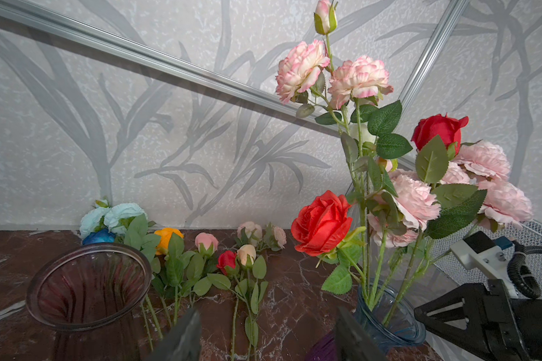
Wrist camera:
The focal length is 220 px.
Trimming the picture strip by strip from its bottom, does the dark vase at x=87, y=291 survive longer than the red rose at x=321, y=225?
No.
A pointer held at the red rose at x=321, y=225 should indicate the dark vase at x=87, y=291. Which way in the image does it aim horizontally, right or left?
Left.
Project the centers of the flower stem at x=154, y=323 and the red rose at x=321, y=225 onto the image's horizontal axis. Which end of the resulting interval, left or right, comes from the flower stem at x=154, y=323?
Left.
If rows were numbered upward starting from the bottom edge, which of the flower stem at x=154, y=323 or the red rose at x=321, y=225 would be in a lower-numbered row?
The flower stem.
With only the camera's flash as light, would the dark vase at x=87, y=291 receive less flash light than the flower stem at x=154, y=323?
No.
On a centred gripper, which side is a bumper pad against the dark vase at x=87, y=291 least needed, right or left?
Right.
